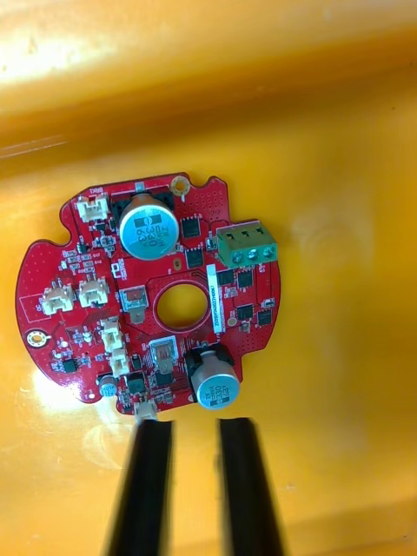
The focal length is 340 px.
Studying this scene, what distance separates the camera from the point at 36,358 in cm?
12.9

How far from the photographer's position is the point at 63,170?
4.22 inches

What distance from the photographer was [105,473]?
0.168 meters

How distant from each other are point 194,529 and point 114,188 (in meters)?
0.196

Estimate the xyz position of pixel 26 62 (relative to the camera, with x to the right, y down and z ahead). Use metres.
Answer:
(-0.049, -0.058, 0.095)

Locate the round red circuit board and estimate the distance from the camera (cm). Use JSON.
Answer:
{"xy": [148, 295], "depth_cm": 12.3}

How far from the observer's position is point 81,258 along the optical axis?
0.375 ft

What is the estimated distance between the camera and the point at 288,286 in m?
0.130

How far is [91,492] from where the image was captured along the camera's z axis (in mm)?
173

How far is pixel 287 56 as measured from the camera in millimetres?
98

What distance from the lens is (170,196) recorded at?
0.109m

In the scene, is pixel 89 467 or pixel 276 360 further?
pixel 89 467

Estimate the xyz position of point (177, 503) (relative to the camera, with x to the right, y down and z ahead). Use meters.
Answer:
(-0.012, 0.126, 0.182)

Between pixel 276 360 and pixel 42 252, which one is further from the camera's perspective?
pixel 276 360

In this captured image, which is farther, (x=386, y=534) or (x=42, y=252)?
(x=386, y=534)

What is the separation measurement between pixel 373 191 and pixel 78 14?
10.4 centimetres

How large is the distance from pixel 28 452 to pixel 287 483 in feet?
0.435

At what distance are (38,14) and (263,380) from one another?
14.9cm
